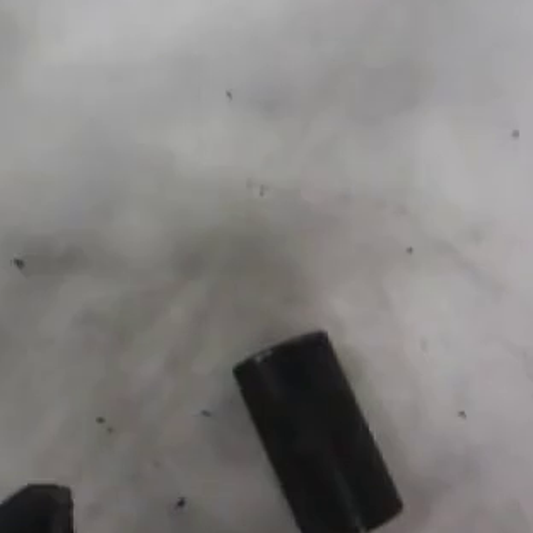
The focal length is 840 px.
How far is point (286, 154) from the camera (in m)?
0.16
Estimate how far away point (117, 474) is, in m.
0.14
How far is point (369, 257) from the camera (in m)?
0.16
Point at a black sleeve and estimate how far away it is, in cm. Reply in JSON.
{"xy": [318, 441], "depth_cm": 13.9}
